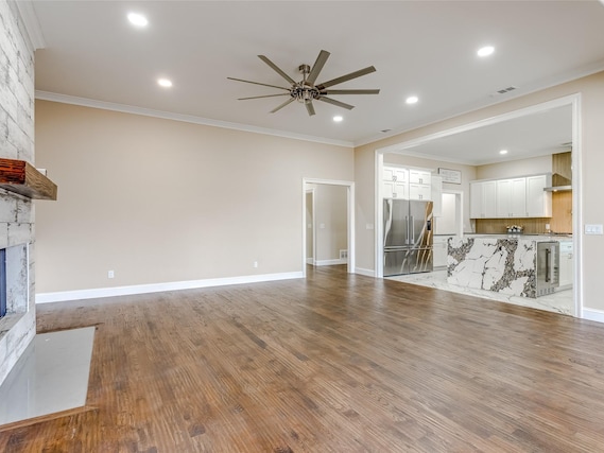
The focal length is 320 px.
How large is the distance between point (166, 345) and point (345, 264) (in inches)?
260

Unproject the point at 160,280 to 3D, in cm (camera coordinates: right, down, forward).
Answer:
(-245, 94, 554)

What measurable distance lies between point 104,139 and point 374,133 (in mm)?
5022

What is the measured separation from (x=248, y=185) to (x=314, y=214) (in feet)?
9.78

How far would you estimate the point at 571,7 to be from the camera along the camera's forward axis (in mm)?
2747

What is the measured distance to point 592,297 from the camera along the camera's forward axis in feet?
12.4

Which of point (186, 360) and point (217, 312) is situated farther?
point (217, 312)

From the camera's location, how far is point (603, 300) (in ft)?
12.2

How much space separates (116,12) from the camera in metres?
2.94

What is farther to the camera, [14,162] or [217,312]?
[217,312]

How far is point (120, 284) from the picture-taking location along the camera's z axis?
5.24 meters

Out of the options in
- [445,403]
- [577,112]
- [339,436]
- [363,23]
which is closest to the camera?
[339,436]

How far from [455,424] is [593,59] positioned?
4340 mm

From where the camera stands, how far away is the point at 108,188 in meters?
5.16

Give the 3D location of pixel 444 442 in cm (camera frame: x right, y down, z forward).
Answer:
(77, 118, 170)

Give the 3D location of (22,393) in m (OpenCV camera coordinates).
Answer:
(-2.00, 1.19, 2.30)

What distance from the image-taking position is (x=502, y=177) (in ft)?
28.6

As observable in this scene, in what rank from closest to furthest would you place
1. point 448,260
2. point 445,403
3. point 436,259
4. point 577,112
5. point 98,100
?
point 445,403, point 577,112, point 98,100, point 448,260, point 436,259

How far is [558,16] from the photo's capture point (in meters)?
2.86

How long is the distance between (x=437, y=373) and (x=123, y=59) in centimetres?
466

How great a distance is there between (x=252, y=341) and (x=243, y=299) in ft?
5.86

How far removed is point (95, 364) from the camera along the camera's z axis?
273 centimetres

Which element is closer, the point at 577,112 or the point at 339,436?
the point at 339,436
